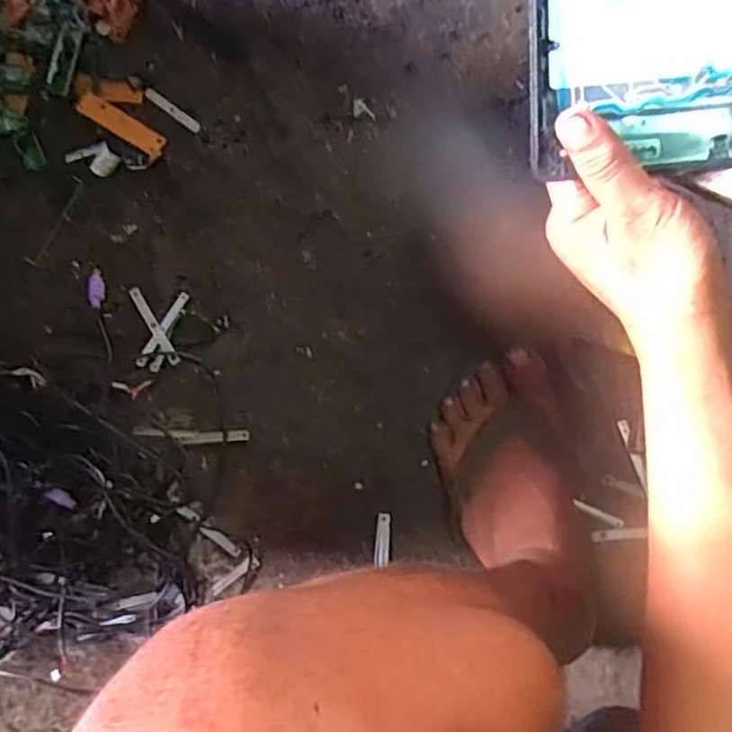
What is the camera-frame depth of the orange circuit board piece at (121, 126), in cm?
58.0
